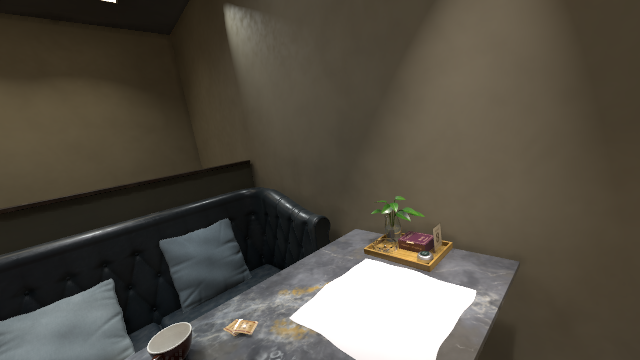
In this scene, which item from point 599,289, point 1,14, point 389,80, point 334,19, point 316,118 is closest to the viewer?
point 599,289

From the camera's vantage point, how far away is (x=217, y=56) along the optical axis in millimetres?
2198

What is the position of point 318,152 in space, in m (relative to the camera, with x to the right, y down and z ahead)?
(-0.009, -0.168, 1.539)

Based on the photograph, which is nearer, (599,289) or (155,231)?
(599,289)

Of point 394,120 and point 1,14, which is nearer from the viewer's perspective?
point 394,120

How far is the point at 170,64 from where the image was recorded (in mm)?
2928

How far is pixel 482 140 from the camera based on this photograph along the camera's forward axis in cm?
89.8

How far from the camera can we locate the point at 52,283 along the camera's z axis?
121.5 cm

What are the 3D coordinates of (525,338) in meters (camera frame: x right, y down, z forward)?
(0.769, 0.593, 0.945)

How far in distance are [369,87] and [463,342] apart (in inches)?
39.71

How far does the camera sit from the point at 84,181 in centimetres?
245.1

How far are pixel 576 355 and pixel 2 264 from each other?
2320 mm

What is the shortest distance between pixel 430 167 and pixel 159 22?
3.088 metres

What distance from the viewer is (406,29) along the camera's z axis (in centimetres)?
99.9

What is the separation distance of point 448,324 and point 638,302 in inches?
22.53

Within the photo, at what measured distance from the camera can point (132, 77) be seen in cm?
269.2

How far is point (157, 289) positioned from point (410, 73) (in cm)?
173.6

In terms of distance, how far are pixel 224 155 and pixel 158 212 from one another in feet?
3.600

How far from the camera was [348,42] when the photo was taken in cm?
120.6

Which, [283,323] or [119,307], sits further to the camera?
[119,307]

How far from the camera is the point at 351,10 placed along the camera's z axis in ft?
3.789

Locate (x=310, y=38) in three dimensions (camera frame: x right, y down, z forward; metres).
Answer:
(-0.052, -0.770, 1.374)

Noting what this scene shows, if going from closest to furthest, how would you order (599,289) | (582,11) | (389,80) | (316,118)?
(582,11), (599,289), (389,80), (316,118)
